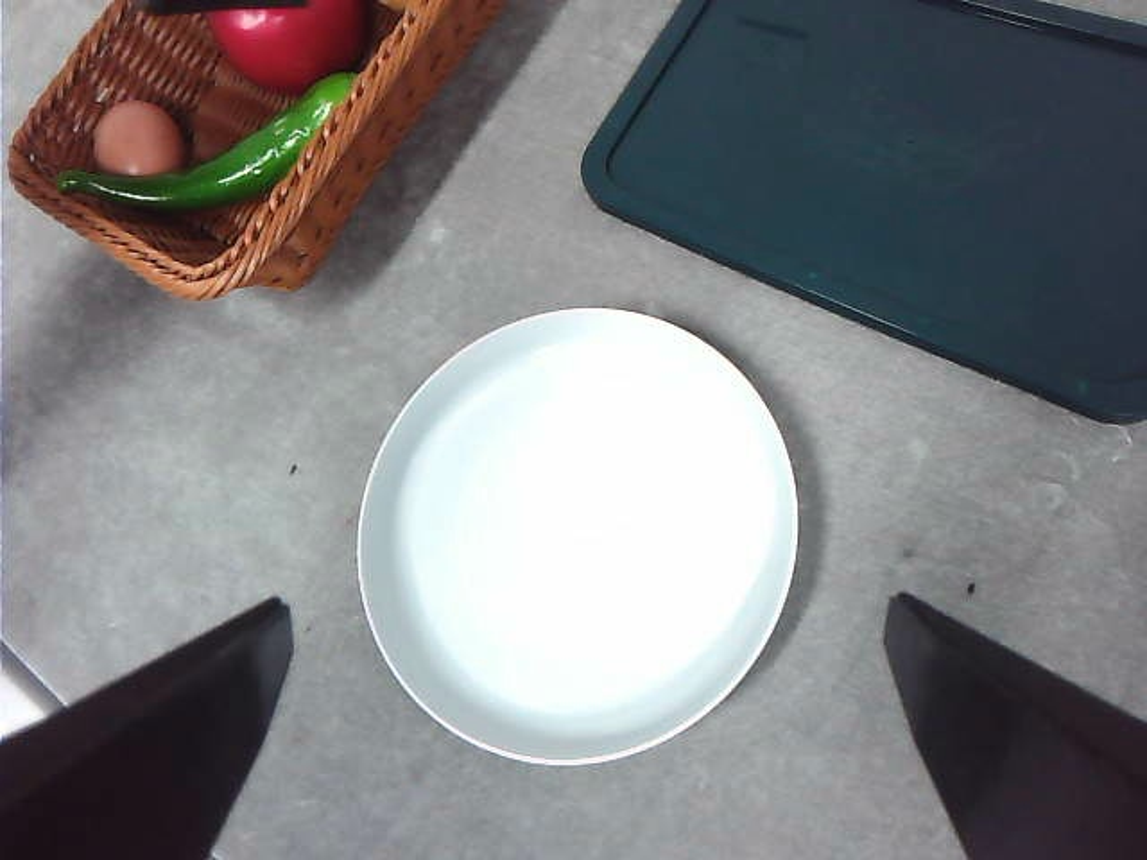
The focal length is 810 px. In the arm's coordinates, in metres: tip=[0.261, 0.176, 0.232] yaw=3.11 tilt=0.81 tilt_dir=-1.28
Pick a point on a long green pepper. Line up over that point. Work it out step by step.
Long green pepper: at (264, 156)
Where the gripper would land: (761, 704)
Error right in the image ≈ -0.220 m
Error up in the image ≈ 0.261 m
Image right, in the arm's axes = (cos(yaw), sin(yaw)) = (cos(3.11), sin(3.11)) = (-1.000, 0.032)
Image up, in the arm's axes = (-sin(yaw), cos(yaw)) = (-0.032, -1.000)
Move = error right * image right + error up * image up = -0.220 * (-1.000, 0.032) + 0.261 * (-0.032, -1.000) = (0.212, -0.268) m
New position = tip + move = (0.261, 0.176) + (0.212, -0.268) = (0.473, -0.092) m
Length of the move = sqrt(0.212^2 + (-0.268)^2) = 0.342 m
Already lined up (within 0.02 m)? 0.342 >= 0.02, so no
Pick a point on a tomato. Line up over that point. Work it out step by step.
Tomato: at (293, 45)
Where the gripper would land: (761, 704)
Error right in the image ≈ -0.207 m
Error up in the image ≈ 0.324 m
Image right, in the arm's axes = (cos(yaw), sin(yaw)) = (cos(3.11), sin(3.11)) = (-1.000, 0.032)
Image up, in the arm's axes = (-sin(yaw), cos(yaw)) = (-0.032, -1.000)
Move = error right * image right + error up * image up = -0.207 * (-1.000, 0.032) + 0.324 * (-0.032, -1.000) = (0.197, -0.331) m
New position = tip + move = (0.261, 0.176) + (0.197, -0.331) = (0.458, -0.155) m
Length of the move = sqrt(0.197^2 + (-0.331)^2) = 0.385 m
Already lined up (within 0.02 m)? 0.385 >= 0.02, so no
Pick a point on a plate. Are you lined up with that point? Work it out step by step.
Plate: at (579, 515)
Where the gripper would land: (761, 704)
Error right in the image ≈ -0.068 m
Error up in the image ≈ 0.075 m
Image right, in the arm's axes = (cos(yaw), sin(yaw)) = (cos(3.11), sin(3.11)) = (-1.000, 0.032)
Image up, in the arm's axes = (-sin(yaw), cos(yaw)) = (-0.032, -1.000)
Move = error right * image right + error up * image up = -0.068 * (-1.000, 0.032) + 0.075 * (-0.032, -1.000) = (0.066, -0.077) m
New position = tip + move = (0.261, 0.176) + (0.066, -0.077) = (0.327, 0.099) m
Length of the move = sqrt(0.066^2 + (-0.077)^2) = 0.101 m
Lined up (within 0.02 m)? 0.101 >= 0.02, so no
